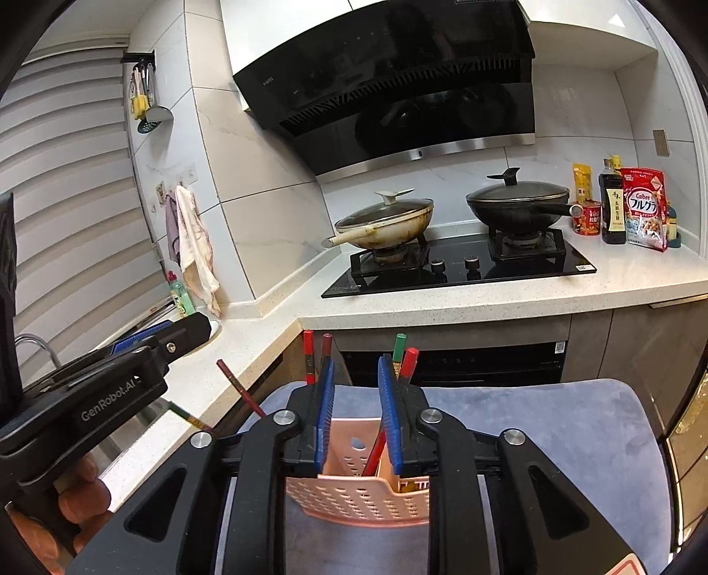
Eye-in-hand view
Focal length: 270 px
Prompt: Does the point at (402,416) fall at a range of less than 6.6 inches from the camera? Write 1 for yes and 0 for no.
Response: 1

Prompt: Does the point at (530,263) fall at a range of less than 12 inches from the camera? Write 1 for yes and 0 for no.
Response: 0

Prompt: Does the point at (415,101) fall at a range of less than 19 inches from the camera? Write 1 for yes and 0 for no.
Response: 0

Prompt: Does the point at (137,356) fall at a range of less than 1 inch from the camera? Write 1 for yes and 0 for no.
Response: 0

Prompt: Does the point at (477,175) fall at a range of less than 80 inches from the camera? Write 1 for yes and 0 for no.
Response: 1

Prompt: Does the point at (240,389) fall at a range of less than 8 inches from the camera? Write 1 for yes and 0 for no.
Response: 0

